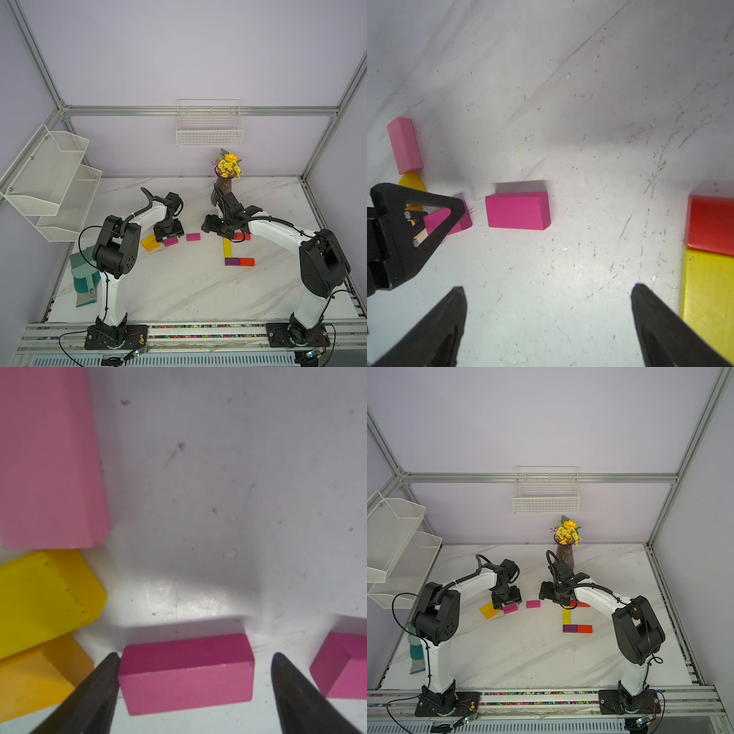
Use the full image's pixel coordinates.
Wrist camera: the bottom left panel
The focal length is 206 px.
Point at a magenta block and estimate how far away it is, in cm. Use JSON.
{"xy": [185, 672], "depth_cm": 8.8}
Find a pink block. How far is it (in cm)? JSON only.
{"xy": [31, 456], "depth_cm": 5.3}
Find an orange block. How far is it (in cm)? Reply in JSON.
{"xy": [5, 687], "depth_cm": 8.5}
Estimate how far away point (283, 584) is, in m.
0.092
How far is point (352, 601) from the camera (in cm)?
9.9
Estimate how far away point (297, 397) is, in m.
0.065
